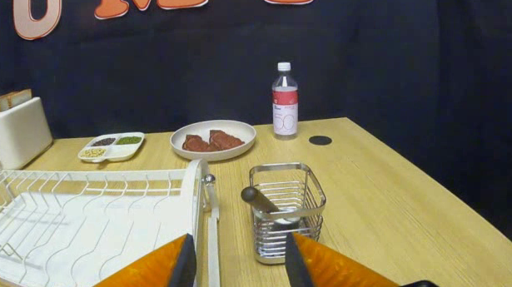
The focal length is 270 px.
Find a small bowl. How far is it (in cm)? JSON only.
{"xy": [236, 129], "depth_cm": 65.5}
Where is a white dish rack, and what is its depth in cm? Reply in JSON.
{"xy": [47, 229], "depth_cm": 29.5}
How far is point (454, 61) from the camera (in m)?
0.63
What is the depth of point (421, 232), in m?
0.27
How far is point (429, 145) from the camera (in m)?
0.80
